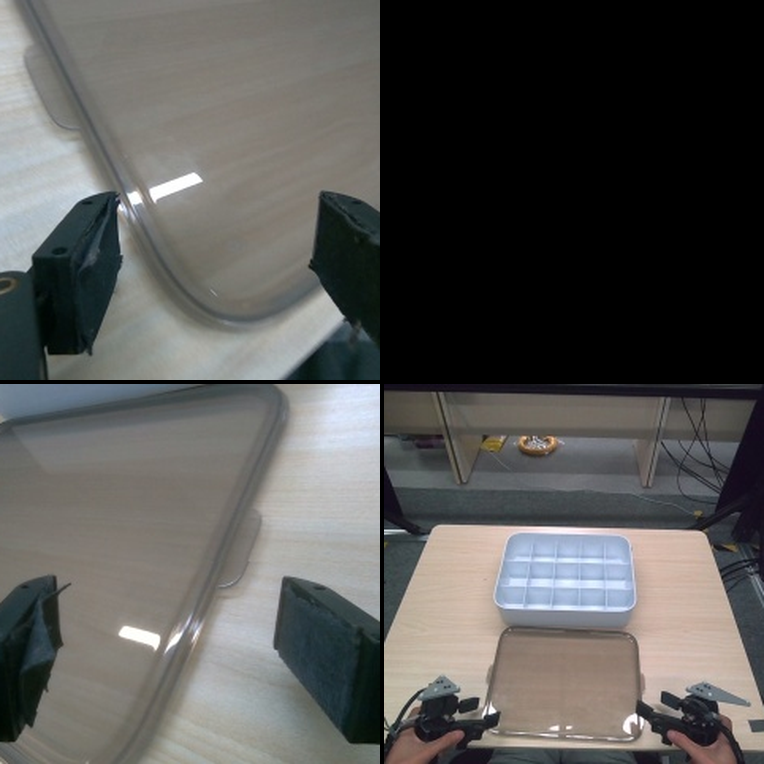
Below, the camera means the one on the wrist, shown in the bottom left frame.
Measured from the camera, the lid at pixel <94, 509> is 21 cm away.
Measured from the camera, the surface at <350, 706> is 7 cm away.
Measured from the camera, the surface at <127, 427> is 25 cm away.
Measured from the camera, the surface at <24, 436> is 30 cm away.
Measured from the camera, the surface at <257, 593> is 15 cm away.
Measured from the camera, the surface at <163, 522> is 19 cm away.
